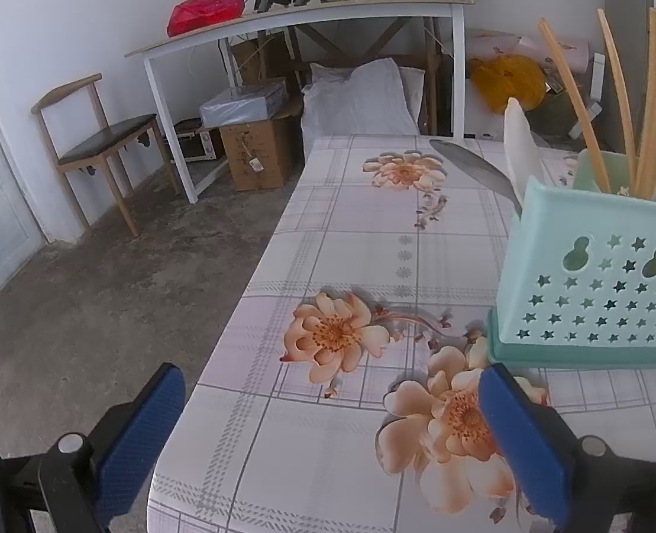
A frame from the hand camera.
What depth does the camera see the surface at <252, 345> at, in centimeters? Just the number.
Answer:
28.0
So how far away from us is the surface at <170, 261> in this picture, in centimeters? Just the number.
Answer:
120.3
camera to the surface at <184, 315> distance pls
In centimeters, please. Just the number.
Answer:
99.7
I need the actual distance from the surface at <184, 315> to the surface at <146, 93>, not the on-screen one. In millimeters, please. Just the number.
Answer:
1434
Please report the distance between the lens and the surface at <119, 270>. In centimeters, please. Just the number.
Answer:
120.9
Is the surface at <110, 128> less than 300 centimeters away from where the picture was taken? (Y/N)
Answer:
Y
